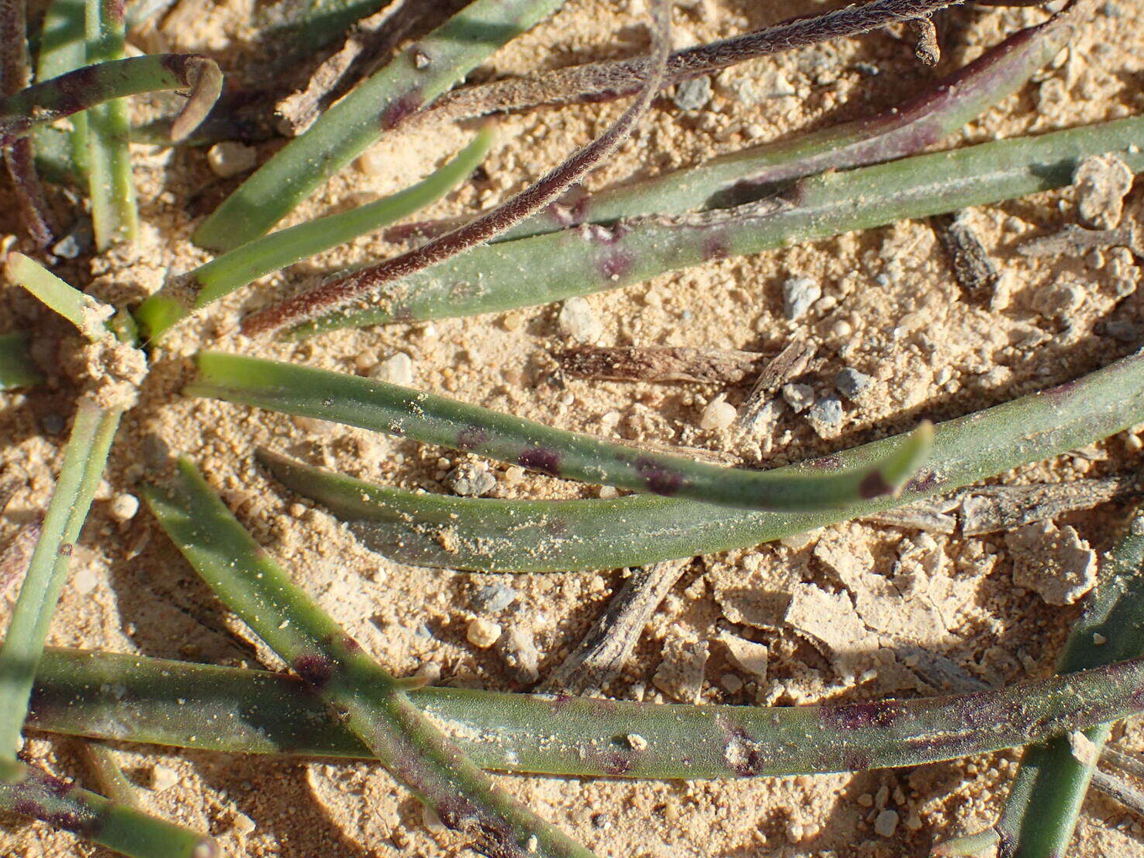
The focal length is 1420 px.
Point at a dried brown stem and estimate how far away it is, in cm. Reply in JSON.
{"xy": [536, 190], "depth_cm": 10.0}
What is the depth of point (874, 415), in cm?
11.6
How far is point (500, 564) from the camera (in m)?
0.11
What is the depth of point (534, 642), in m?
0.11
